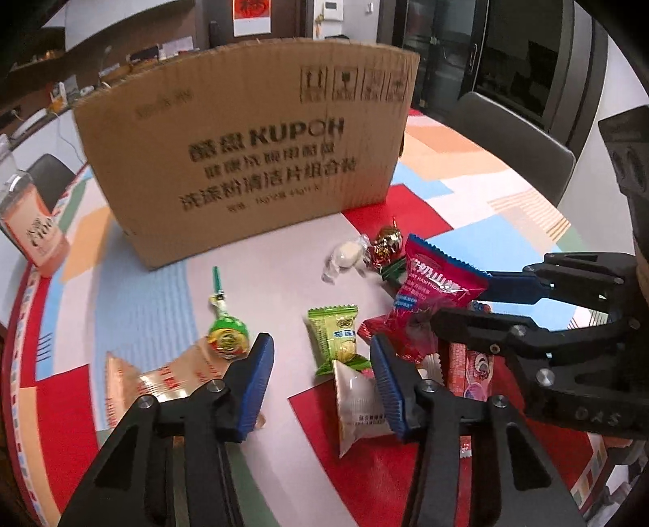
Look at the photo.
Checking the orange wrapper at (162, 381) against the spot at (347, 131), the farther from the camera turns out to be the spot at (347, 131).
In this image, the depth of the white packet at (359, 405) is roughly 10.2 cm.
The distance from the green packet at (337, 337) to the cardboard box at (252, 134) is 13.1 cm.
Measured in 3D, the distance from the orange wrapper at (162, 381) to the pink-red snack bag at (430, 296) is 14.5 cm.
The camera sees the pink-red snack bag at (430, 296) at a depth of 12.7 cm.
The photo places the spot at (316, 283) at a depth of 17.7 cm.
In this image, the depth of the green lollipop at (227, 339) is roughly 12.6 cm.
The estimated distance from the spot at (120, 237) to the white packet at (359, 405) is 27.6 cm.
